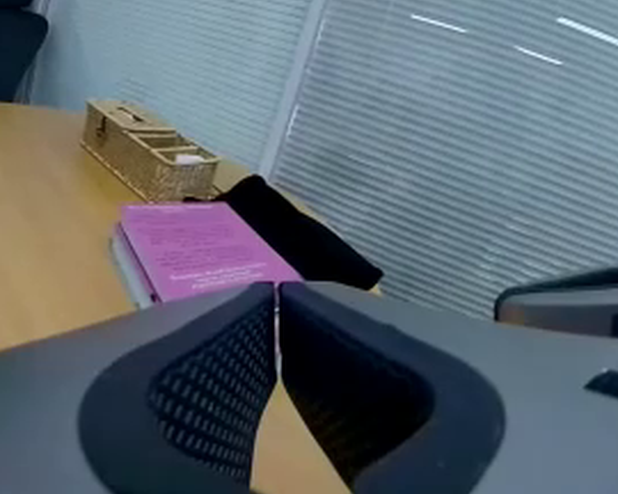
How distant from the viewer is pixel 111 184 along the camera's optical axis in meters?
0.54

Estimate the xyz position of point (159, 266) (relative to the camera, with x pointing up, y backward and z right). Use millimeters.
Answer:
(-25, -330, -144)

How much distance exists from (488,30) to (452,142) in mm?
265

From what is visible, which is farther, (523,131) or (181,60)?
(181,60)

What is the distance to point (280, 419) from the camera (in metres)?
0.33

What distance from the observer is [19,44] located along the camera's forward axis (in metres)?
0.81

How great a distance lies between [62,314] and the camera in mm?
307

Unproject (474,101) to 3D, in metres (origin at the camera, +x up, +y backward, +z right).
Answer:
(0.294, -0.684, 0.375)

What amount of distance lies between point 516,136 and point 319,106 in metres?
0.46

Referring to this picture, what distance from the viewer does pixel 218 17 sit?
72.8 cm

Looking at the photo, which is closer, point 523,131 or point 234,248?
point 234,248

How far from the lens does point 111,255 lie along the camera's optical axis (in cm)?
40.4

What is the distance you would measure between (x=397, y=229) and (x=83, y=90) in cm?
106.9

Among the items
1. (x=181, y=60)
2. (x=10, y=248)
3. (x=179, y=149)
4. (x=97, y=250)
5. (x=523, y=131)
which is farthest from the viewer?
(x=181, y=60)

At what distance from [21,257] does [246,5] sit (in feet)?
2.45

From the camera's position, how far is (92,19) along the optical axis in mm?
822

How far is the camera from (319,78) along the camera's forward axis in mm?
746

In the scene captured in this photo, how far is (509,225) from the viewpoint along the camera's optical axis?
2.520ft

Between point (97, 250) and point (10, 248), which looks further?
point (97, 250)

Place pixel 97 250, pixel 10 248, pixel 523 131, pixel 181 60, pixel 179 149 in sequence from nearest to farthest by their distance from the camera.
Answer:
pixel 10 248, pixel 97 250, pixel 179 149, pixel 523 131, pixel 181 60

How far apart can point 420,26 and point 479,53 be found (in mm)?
147

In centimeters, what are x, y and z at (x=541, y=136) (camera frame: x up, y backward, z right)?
(20.7, -67.5, 52.0)

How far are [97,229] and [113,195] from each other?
4.20 inches
